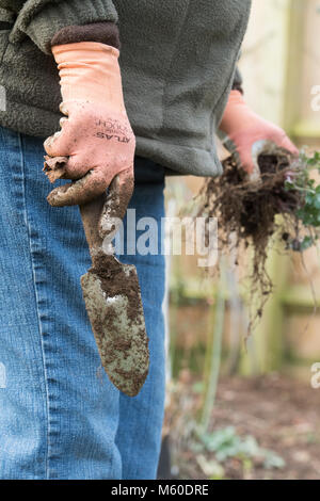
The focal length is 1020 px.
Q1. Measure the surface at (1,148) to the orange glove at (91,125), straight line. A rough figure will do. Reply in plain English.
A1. The distance of the surface at (1,148) from the orange glove at (91,125) is about 12 centimeters.

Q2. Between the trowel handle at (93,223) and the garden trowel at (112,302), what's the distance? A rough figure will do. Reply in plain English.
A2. The 3D distance between the trowel handle at (93,223) and the garden trowel at (112,302) comes to 9 centimeters.

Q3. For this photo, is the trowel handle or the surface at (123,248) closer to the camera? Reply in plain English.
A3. From the camera's viewpoint, the closer of the trowel handle and the surface at (123,248) is the trowel handle.

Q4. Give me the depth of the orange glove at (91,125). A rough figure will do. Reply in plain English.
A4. Measured from the camera, the orange glove at (91,125) is 111 centimeters away.

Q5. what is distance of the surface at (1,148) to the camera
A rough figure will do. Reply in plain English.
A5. From the look of it, the surface at (1,148) is 117 centimeters from the camera.

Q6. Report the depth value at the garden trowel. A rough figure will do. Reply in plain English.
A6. The scene depth at the garden trowel is 113 centimeters.

